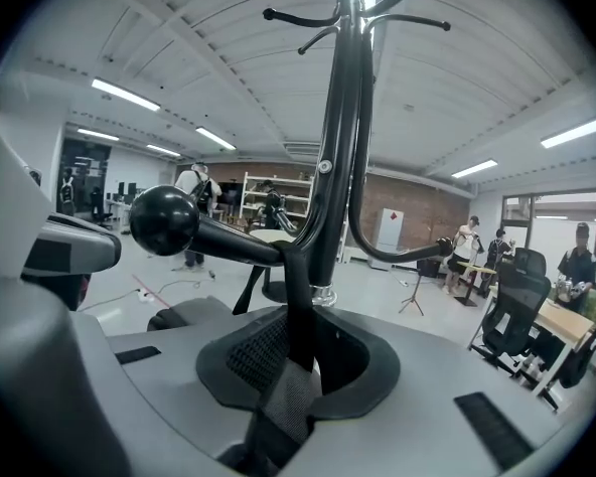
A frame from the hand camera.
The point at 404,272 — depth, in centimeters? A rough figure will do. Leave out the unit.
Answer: 341
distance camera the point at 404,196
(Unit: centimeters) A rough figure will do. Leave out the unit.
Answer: 345
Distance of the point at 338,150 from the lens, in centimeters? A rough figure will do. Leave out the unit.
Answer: 12
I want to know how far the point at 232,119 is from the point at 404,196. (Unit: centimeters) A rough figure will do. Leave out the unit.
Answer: 453
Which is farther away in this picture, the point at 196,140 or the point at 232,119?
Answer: point at 196,140
